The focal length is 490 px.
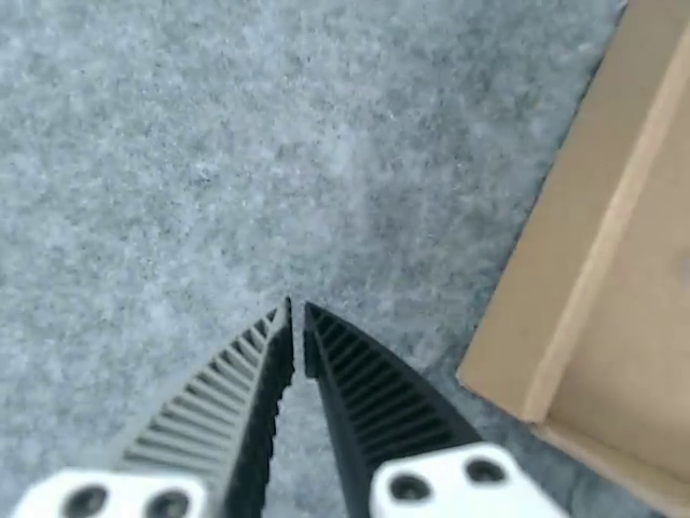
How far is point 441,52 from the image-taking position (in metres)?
0.15

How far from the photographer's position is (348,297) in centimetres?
15.3

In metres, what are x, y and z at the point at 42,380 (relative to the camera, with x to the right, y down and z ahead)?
(-0.088, 0.037, 0.147)

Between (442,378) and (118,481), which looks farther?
(442,378)

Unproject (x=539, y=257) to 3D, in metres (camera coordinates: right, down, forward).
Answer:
(0.062, 0.000, 0.150)

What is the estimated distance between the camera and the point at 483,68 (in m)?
0.15

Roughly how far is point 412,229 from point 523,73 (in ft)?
0.20

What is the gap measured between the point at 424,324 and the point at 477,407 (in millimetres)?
33

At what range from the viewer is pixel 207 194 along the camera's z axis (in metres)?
0.15

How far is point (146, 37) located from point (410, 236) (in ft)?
0.32

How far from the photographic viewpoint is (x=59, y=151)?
0.465 ft

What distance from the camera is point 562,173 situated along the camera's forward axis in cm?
15.4

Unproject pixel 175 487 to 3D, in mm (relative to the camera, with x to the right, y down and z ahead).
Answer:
(-23, 33, 70)

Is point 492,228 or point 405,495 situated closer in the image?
point 405,495

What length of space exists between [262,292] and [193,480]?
81 millimetres

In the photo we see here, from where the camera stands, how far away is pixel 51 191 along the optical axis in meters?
0.14

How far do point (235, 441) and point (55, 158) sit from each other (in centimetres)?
10.5

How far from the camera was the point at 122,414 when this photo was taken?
0.15 metres

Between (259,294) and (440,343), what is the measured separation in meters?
0.06

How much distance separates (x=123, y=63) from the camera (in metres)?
0.14

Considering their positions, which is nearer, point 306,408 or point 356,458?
point 356,458
